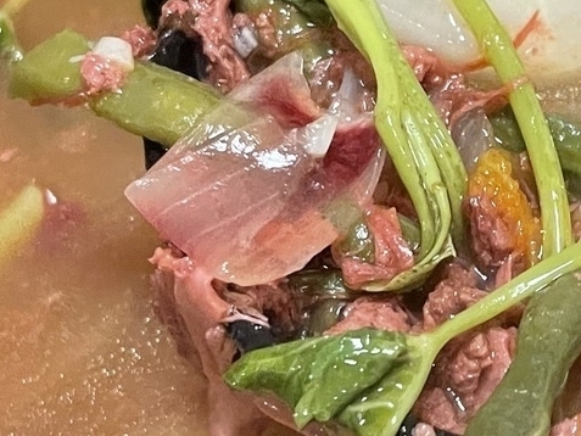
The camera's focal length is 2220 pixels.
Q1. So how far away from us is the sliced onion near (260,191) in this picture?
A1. 301 millimeters

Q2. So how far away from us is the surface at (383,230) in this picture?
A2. 297 millimeters

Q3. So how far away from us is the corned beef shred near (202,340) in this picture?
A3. 297 millimeters

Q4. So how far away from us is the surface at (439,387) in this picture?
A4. 291 millimeters

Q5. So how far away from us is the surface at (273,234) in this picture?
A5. 296 millimeters

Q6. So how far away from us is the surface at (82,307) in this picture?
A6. 337 millimeters

